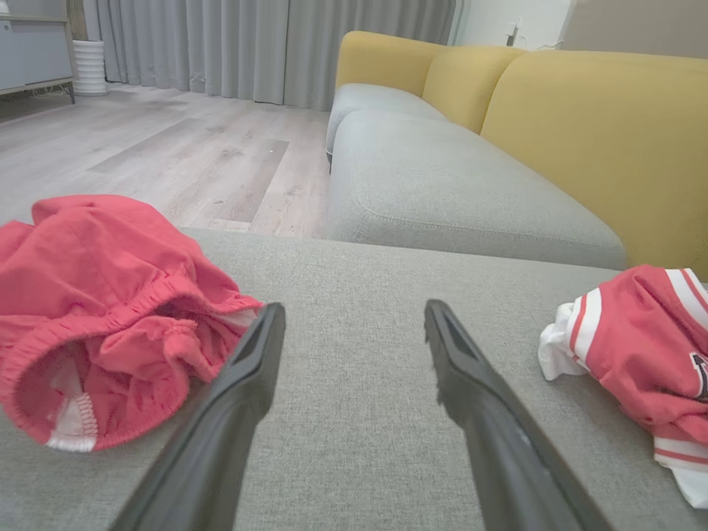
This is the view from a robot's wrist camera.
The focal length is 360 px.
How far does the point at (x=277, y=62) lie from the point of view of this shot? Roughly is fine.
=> 334 centimetres
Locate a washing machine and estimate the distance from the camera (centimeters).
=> not in frame
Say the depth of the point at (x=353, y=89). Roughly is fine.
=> 228 centimetres
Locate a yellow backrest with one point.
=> (x=655, y=148)
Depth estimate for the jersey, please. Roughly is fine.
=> 22 centimetres
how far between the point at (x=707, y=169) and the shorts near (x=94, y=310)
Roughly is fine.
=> 88 centimetres
